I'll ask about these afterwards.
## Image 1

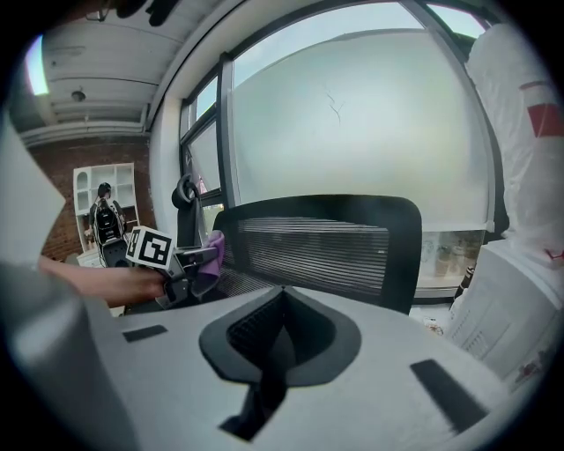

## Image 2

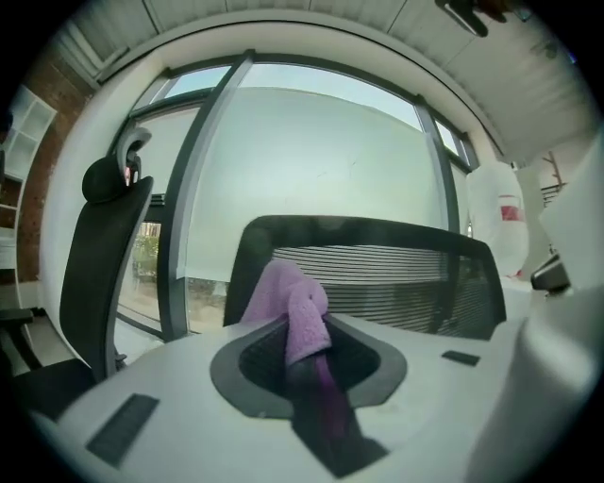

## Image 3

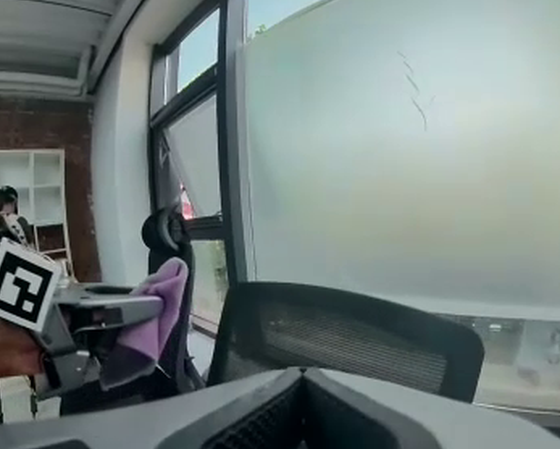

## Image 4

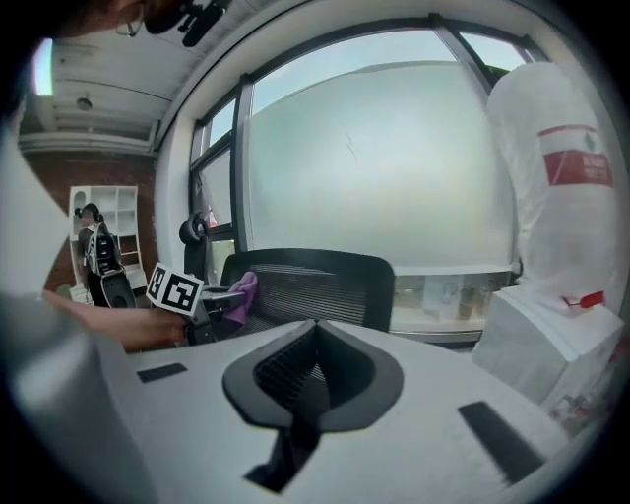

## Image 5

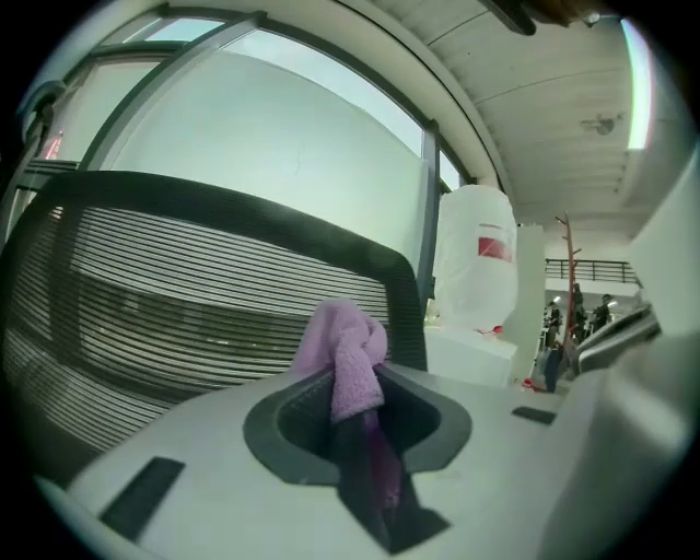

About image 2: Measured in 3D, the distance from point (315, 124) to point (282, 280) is 94.6 centimeters.
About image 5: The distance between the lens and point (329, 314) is 11.9 centimeters.
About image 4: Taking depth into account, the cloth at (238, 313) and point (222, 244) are 122.6 centimeters apart.
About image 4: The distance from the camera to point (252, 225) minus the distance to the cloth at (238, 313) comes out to 76.2 centimeters.
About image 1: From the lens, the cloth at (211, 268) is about 29.4 centimeters away.
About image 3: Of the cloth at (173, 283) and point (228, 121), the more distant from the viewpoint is point (228, 121).
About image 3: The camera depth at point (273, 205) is 109.8 centimeters.
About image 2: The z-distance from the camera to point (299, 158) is 68.3 centimeters.
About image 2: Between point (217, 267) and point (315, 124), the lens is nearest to point (217, 267).
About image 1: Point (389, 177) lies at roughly 51.1 centimeters from the camera.
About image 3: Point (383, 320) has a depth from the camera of 28.3 centimeters.
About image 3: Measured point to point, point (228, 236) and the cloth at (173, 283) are 84.5 centimeters apart.
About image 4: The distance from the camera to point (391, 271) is 19.3 centimeters.
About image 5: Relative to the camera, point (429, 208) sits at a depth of 99.3 centimeters.
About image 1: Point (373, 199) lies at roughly 15.6 centimeters from the camera.
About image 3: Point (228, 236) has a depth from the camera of 113.6 centimeters.
